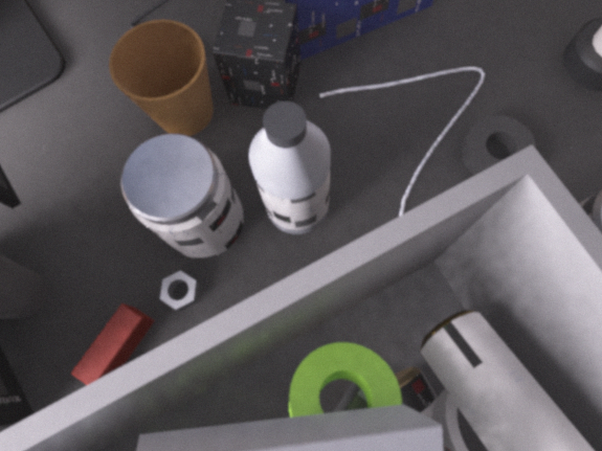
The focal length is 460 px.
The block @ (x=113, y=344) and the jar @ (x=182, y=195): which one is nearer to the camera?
the jar
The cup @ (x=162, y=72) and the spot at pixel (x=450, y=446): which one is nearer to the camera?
the spot at pixel (x=450, y=446)
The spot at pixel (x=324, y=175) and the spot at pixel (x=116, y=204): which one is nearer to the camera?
the spot at pixel (x=324, y=175)
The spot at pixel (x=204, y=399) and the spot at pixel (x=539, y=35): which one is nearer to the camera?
the spot at pixel (x=204, y=399)
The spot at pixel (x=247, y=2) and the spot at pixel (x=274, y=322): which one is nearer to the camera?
the spot at pixel (x=274, y=322)
